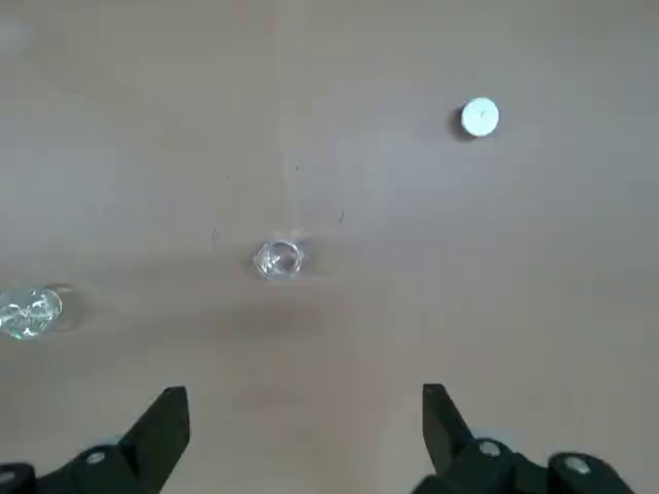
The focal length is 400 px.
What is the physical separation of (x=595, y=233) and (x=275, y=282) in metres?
0.500

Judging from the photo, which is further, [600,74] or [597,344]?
[597,344]

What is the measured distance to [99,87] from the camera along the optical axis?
0.586m

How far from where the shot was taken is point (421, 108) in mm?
589

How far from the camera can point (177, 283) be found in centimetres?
62.0

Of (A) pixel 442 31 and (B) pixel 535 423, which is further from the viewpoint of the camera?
(B) pixel 535 423

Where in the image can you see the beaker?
(276,258)

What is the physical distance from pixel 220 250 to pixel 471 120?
1.366 feet

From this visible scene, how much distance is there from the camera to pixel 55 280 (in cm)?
62.0

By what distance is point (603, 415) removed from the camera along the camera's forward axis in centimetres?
64.5

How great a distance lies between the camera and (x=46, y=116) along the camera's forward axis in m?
0.591

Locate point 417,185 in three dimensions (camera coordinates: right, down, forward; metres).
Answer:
(0.131, -0.095, 0.602)

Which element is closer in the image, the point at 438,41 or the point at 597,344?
the point at 438,41

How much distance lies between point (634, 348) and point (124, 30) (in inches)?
36.32

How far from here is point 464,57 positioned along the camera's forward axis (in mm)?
580

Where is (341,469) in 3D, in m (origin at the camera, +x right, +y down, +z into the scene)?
(0.017, 0.367, 0.658)

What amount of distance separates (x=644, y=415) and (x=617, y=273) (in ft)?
0.795

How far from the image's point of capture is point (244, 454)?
65.4cm
